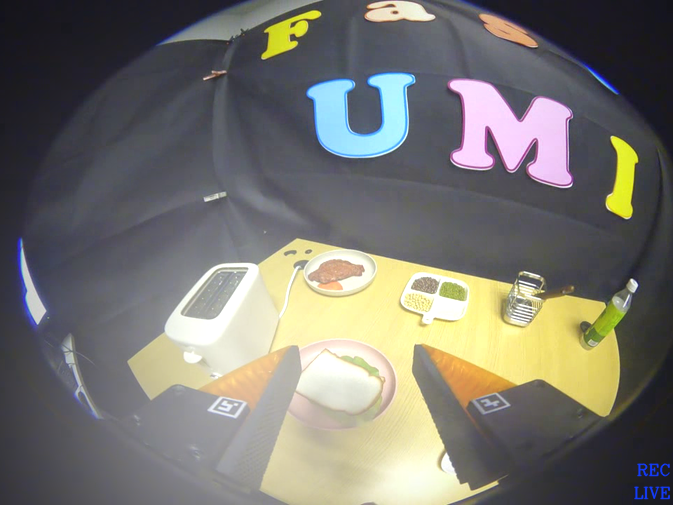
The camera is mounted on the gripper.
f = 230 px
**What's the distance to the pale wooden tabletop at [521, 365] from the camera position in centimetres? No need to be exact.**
around 27 centimetres

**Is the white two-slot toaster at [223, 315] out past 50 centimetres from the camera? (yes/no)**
no

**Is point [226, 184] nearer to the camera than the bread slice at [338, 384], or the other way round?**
the bread slice at [338, 384]

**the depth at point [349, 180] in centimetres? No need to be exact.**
around 67 centimetres

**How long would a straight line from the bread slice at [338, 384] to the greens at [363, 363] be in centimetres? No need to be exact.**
around 7 centimetres

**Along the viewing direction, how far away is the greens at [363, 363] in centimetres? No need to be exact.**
around 35 centimetres

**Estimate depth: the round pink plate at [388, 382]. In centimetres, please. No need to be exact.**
around 31 centimetres

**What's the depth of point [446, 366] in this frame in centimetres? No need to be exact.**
around 10 centimetres

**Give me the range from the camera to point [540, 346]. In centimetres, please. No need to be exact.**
around 29 centimetres

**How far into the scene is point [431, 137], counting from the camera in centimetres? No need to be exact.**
around 48 centimetres

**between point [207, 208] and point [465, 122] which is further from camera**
point [207, 208]

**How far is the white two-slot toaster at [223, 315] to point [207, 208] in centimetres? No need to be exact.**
around 80 centimetres

